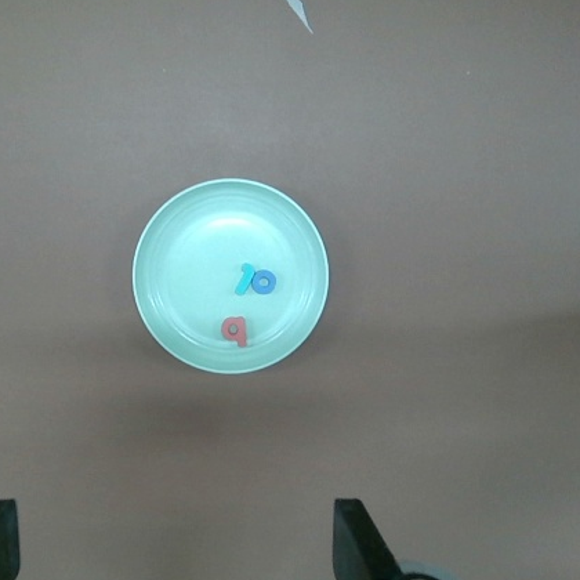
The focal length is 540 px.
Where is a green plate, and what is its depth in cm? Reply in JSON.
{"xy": [229, 229], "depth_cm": 55.2}
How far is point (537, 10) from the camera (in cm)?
51.6
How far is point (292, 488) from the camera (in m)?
0.603
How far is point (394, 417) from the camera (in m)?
0.587
